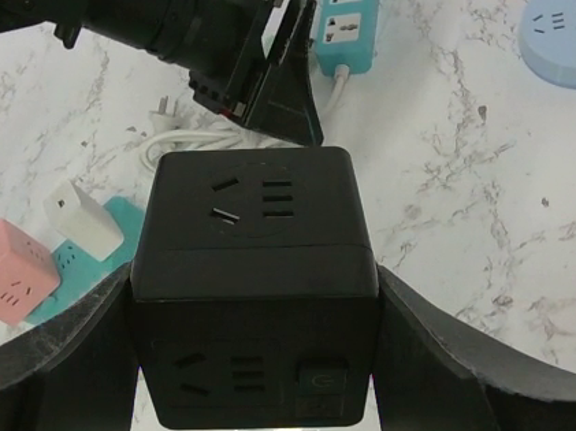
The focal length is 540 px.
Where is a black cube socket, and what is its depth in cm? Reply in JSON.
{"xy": [255, 315], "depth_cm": 12.0}
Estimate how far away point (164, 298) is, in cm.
11.8
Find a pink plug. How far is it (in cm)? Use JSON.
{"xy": [6, 271], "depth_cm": 44.2}
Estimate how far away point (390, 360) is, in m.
0.12
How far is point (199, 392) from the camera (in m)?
0.14
